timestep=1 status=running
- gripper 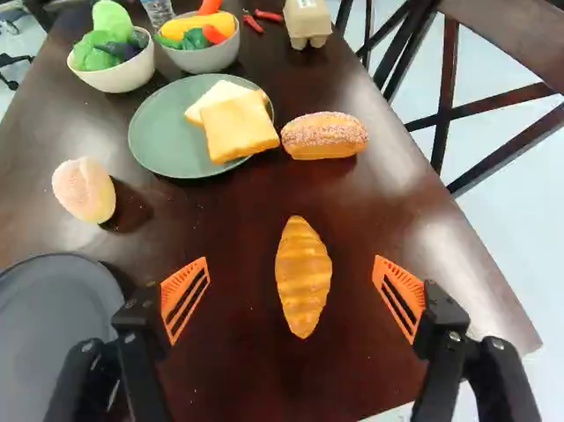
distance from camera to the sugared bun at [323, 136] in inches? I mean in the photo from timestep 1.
roughly 12.0 inches
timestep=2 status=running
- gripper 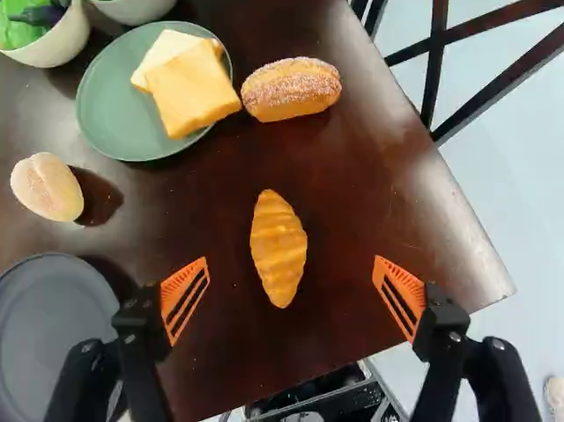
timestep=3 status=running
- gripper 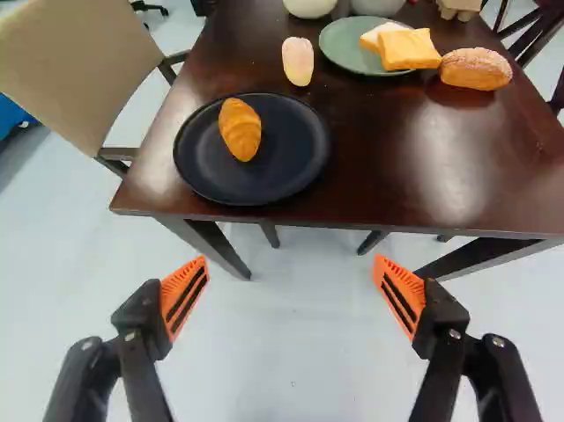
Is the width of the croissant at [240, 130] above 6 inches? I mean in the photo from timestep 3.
nope
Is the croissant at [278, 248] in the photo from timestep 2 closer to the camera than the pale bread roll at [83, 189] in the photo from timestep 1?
yep
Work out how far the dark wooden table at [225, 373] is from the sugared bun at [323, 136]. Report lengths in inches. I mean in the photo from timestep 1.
roughly 12.7 inches
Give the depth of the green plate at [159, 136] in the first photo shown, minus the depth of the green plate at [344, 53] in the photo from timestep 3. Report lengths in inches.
-4.2 inches
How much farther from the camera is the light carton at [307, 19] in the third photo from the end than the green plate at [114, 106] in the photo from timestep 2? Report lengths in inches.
4.6 inches
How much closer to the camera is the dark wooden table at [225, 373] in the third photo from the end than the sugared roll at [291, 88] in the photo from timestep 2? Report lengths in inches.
1.4 inches
